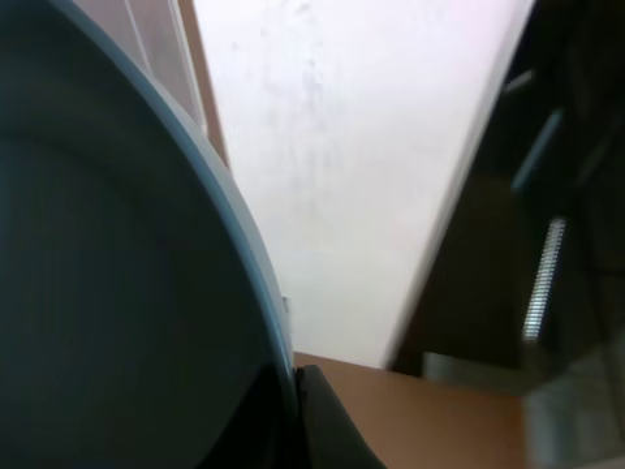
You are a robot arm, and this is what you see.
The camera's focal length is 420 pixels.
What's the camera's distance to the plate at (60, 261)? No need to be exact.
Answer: Maybe 12 centimeters.
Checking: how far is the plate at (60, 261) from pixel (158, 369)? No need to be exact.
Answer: Approximately 4 centimeters.
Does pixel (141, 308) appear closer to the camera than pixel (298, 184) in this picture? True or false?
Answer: true
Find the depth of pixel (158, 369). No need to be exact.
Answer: It's about 12 centimeters away.
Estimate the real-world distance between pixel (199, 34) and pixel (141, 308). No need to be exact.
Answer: Looks like 49 centimeters.
